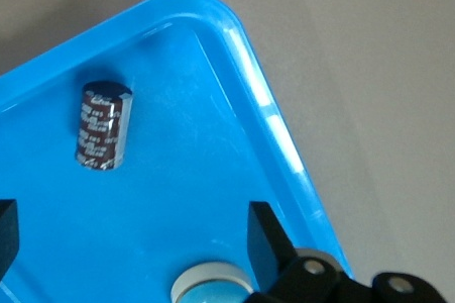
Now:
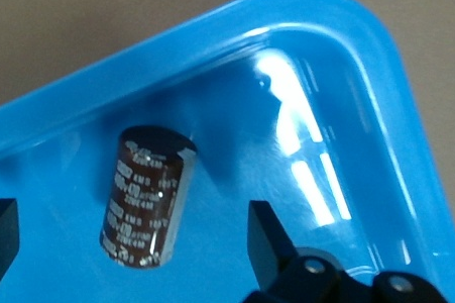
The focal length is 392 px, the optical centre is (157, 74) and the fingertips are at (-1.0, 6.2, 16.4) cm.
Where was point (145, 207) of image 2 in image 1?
[101, 130]
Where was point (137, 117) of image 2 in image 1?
[93, 75]
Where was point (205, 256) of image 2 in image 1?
[145, 162]
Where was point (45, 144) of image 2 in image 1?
[34, 97]
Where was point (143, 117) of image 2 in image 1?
[97, 75]
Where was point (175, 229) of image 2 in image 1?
[122, 144]
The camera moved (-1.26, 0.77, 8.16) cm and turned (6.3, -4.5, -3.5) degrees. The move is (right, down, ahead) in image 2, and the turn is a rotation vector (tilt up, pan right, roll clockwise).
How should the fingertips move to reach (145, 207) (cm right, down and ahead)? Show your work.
Same point in image 1: (101, 130)
Lens distortion: small
With the camera's turn undone = (101, 130) rotated by (-6.3, 4.5, 3.5) degrees = (127, 172)
Shift in y = 172 - 207 = -35 px
Pixels from centre = 172 - 74 = 98 px
Depth = (focal length * move down - pixels from centre * move ahead) / shift = (392 * 0.77 - 98 * 8.16) / (-35) = (301.84 - 799.68) / (-35) = -497.84 / (-35) = 14.2 cm
Right of the camera = (x - centre x) * depth / focal length = (145 - 157) * 14.2 / 392 = -0.4 cm
Down from the camera = (y - centre y) * depth / focal length = (207 - 74) * 14.2 / 392 = 4.8 cm
From the fingertips = (right, down, depth) - fingertips = (-0.4, 4.8, 14.2) - (-1.0, 6.2, 16.4) = (0.6, -1.4, -2.2) cm
Is that point where the fingertips would close? maybe
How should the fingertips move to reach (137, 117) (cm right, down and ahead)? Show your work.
Same point in image 1: (93, 75)
Lens distortion: small
With the camera's turn undone = (93, 75) rotated by (-6.3, 4.5, 3.5) degrees = (123, 115)
Shift in x = 123 - 137 = -14 px
Pixels from centre = 123 - 157 = -34 px
Depth = (focal length * move right - pixels from centre * move ahead) / shift = (392 * (-1.26) - (-34) * 8.16) / (-14) = (-493.92 - (-277.44)) / (-14) = -216.48 / (-14) = 15.5 cm
Right of the camera = (x - centre x) * depth / focal length = (137 - 157) * 15.5 / 392 = -0.8 cm
Down from the camera = (y - centre y) * depth / focal length = (117 - 74) * 15.5 / 392 = 1.7 cm
From the fingertips = (right, down, depth) - fingertips = (-0.8, 1.7, 15.5) - (-1.0, 6.2, 16.4) = (0.2, -4.5, -0.9) cm
Is that point where the fingertips would close? no
